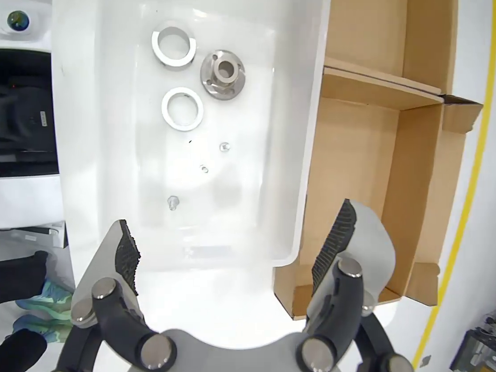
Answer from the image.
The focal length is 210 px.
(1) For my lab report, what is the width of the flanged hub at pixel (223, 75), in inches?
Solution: About 2.1in.
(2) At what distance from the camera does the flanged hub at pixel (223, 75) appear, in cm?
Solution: About 24.9cm.
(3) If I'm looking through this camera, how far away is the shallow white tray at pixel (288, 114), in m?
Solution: About 0.264m.
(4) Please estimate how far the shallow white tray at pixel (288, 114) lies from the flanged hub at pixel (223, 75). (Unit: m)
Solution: About 0.092m.
